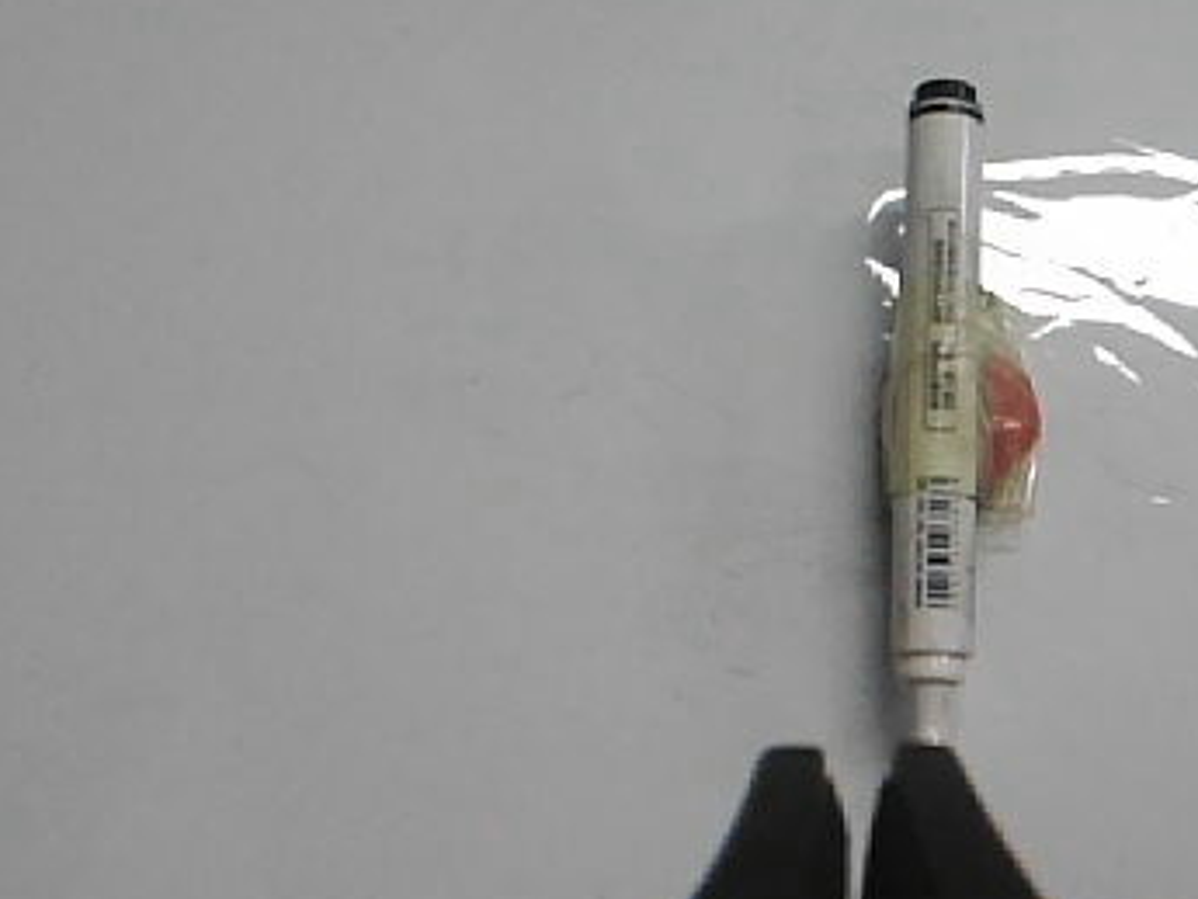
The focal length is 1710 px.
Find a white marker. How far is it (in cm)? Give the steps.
Position in the image: (935, 442)
Edge pixels: (883, 411), (977, 411)
Size in pixels = 977 - 883 = 94 px
True size: about 1.7 cm
Depth = focal length * true size / size in pixels = 1710 * 1.7 / 94 = 30.9 cm
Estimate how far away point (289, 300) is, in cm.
33.9
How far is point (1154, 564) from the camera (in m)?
0.323
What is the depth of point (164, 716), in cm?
30.5
